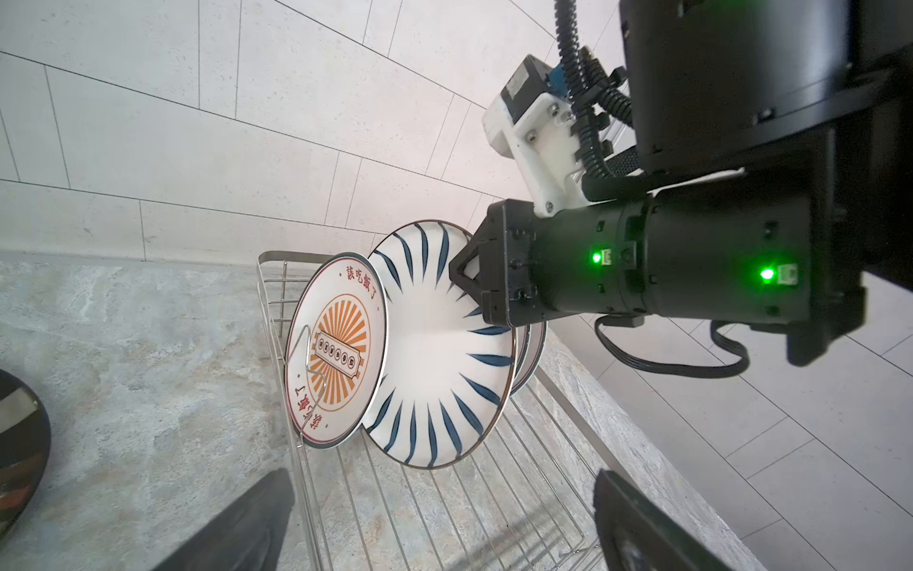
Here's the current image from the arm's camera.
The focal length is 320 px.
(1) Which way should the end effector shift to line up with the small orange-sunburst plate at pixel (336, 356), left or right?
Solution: Aligning the TCP with the small orange-sunburst plate at pixel (336, 356) requires a shift to the left.
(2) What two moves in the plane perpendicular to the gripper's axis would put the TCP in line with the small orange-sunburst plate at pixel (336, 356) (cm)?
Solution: In the gripper's own frame, pointing the fingers straight at the small orange-sunburst plate at pixel (336, 356) calls for a shift of 10.6 cm left and 10.8 cm down.
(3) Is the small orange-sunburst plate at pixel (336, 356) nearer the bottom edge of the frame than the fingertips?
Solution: No.
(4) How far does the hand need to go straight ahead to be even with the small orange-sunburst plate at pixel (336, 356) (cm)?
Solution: Along the tool axis, the small orange-sunburst plate at pixel (336, 356) sits beyond the tool tip by 21.7 cm.
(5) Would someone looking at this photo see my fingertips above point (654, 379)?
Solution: No.
